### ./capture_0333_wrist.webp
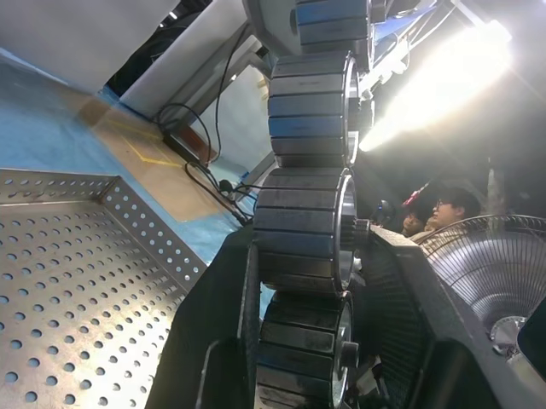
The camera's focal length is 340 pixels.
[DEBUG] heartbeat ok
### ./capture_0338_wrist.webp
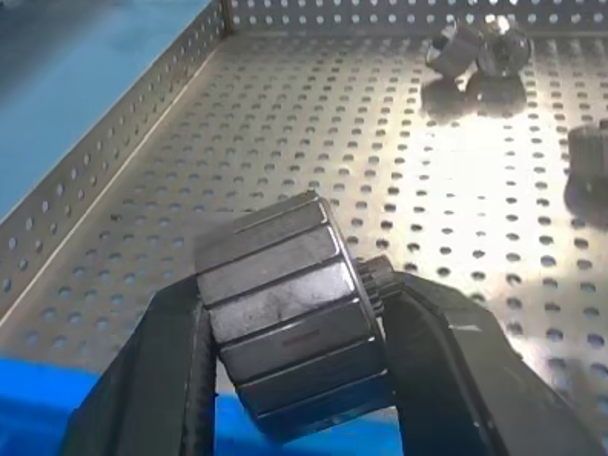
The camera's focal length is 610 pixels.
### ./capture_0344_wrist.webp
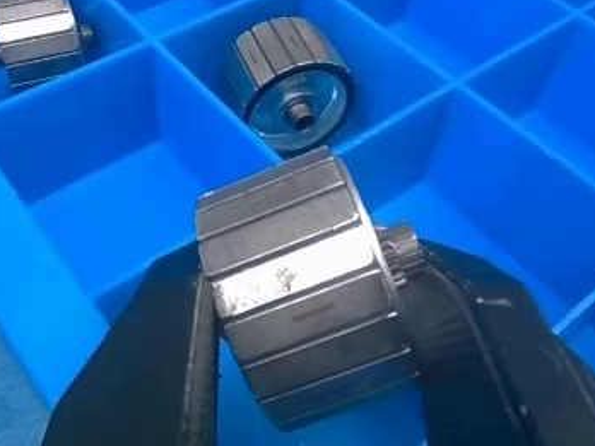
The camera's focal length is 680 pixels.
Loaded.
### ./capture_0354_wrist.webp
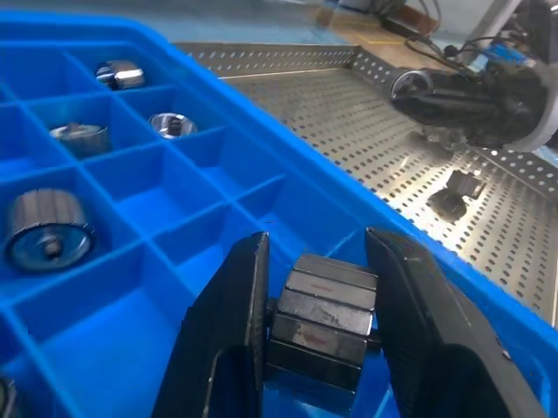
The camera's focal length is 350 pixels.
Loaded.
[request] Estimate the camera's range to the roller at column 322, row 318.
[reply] Roughly 0.075 metres.
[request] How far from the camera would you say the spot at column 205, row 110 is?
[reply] Roughly 0.229 metres.
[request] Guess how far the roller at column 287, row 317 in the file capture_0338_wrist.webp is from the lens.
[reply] Roughly 0.086 metres.
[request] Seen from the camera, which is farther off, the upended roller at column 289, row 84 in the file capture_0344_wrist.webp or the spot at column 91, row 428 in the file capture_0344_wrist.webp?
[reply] The upended roller at column 289, row 84 in the file capture_0344_wrist.webp.
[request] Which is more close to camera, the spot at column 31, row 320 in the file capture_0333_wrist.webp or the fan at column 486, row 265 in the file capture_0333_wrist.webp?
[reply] The spot at column 31, row 320 in the file capture_0333_wrist.webp.
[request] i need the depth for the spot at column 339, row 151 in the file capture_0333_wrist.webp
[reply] Roughly 0.096 metres.
